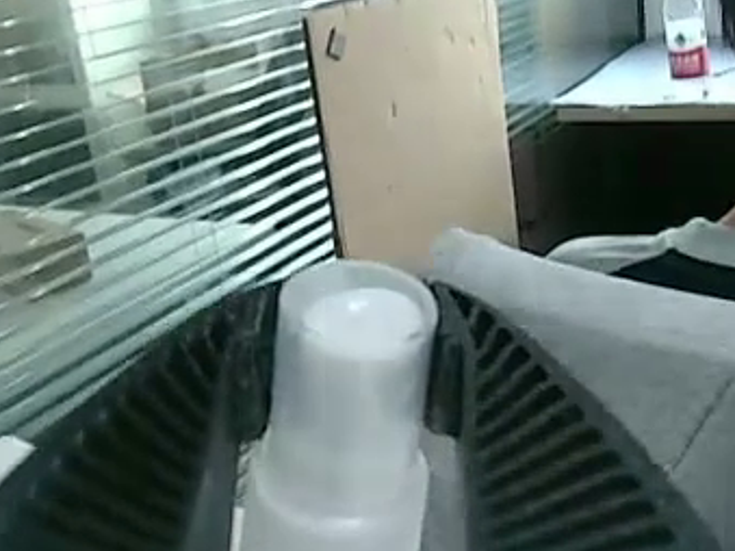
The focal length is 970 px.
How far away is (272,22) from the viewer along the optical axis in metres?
1.207

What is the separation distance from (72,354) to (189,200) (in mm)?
222

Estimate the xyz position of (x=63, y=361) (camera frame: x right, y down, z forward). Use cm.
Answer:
(-30.5, 8.5, 100.1)

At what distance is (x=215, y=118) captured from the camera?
1141mm

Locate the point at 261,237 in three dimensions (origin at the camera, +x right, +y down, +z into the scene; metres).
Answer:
(-0.134, -0.048, 1.229)

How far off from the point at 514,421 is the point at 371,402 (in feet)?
0.095

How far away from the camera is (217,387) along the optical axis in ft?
0.371

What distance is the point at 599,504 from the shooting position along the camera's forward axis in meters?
0.095

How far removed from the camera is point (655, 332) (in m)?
0.468

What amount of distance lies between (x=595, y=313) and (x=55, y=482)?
0.419 m

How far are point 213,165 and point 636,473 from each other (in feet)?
3.543

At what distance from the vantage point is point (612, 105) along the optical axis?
6.244ft

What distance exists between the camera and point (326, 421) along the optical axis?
0.133 m

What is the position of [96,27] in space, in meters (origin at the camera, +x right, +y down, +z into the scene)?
(-0.276, -0.252, 0.981)

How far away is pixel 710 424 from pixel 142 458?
1.342 ft

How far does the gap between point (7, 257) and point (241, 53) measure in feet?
1.280

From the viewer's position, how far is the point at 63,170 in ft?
3.191

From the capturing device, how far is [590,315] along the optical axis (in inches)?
19.30
